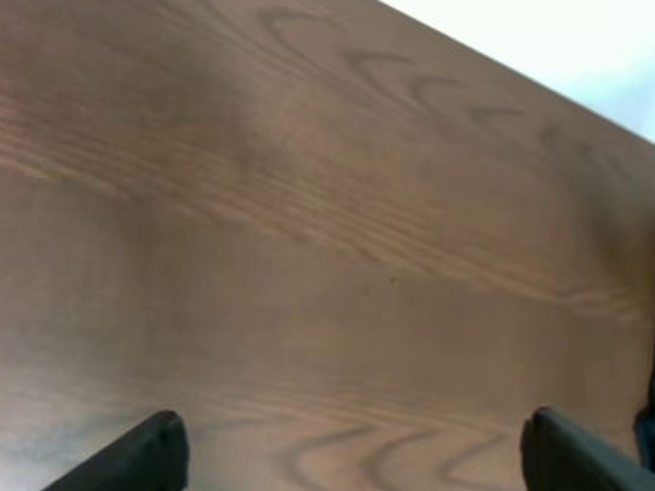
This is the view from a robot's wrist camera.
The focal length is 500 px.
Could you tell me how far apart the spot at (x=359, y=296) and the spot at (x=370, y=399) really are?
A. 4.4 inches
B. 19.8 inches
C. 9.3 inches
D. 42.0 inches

A

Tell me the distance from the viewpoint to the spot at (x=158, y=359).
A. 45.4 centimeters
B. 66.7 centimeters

A

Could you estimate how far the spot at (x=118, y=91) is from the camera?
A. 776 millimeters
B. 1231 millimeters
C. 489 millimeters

C

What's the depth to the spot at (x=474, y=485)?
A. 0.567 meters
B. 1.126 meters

A

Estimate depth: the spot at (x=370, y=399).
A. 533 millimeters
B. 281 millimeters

A

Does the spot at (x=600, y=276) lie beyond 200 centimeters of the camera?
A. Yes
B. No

B

